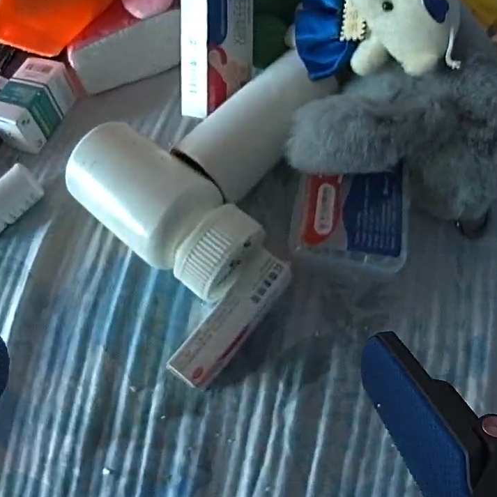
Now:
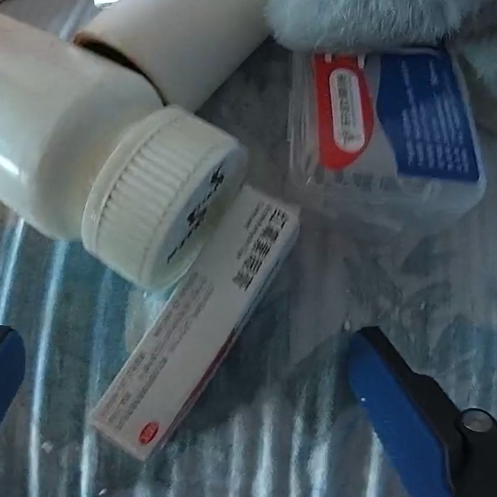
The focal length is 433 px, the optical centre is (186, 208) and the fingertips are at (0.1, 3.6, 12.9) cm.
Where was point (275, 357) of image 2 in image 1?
[273, 346]
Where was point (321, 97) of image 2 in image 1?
[311, 201]
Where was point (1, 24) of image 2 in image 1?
[130, 136]
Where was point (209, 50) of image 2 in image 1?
[252, 162]
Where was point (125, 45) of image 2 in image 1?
[203, 162]
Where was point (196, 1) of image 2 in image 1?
[246, 132]
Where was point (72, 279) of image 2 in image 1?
[159, 291]
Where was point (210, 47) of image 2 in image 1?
[252, 161]
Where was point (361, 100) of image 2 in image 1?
[334, 204]
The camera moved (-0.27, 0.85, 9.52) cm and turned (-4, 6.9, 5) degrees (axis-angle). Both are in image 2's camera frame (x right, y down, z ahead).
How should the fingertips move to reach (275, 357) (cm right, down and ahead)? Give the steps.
In image 1: (273, 346)
Lens distortion: small
With the camera's turn undone = (273, 346) rotated by (4, -6.9, -5) degrees = (229, 306)
Parallax in y = 306 - 357 = -51 px
Pixels from centre = 306 - 208 = 98 px
Depth = (focal length * move down - pixels from centre * move ahead) / parallax = (433 * 0.85 - 98 * 9.52) / (-51) = (368.05 - 932.96) / (-51) = -564.91 / (-51) = 11.1 cm
Right of the camera ~ 2.4 cm
Down from the camera ~ 4.0 cm
Offset = (right, down, depth) - fingertips = (2.4, 4.0, 11.1) - (0.1, 3.6, 12.9) = (2.3, 0.4, -1.8) cm
Between the fingers? maybe
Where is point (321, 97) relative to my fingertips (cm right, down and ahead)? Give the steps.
In image 1: (311, 201)
Lens distortion: significant, but it mostly cancels in the depth
With the camera's turn undone = (311, 201) rotated by (4, -6.9, -5) degrees = (254, 163)
Parallax in x = 254 - 321 = -67 px
Pixels from centre = 254 - 186 = 68 px
Depth = (focal length * move right - pixels from centre * move ahead) / parallax = (433 * (-0.27) - 68 * 9.52) / (-67) = (-116.91 - 647.36) / (-67) = -764.27 / (-67) = 11.4 cm
Right of the camera ~ 3.8 cm
Down from the camera ~ -3.1 cm
Offset = (right, down, depth) - fingertips = (3.8, -3.1, 11.4) - (0.1, 3.6, 12.9) = (3.7, -6.7, -1.5) cm
Between the fingers? no
